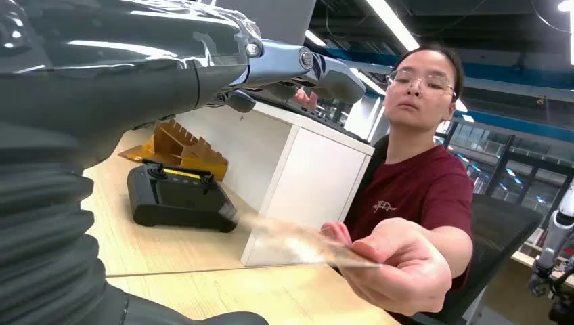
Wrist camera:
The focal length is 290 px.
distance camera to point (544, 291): 1.59 meters
